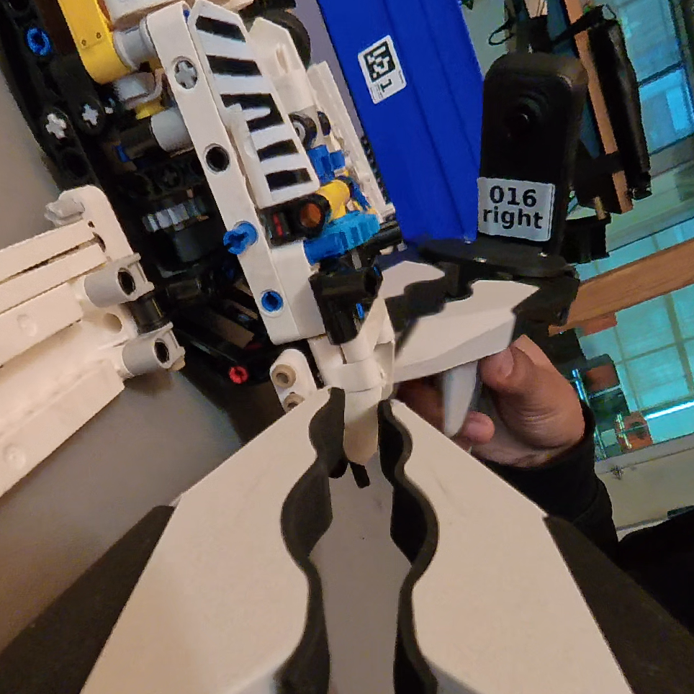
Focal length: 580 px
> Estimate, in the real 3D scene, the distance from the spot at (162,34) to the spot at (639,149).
68.1 inches
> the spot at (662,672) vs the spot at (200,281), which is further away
the spot at (200,281)
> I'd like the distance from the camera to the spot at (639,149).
63.2 inches
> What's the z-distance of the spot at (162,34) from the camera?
5.2 inches
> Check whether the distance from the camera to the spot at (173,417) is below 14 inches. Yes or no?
yes
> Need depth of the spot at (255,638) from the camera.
2.7 inches
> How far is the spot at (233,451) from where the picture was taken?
6.7 inches
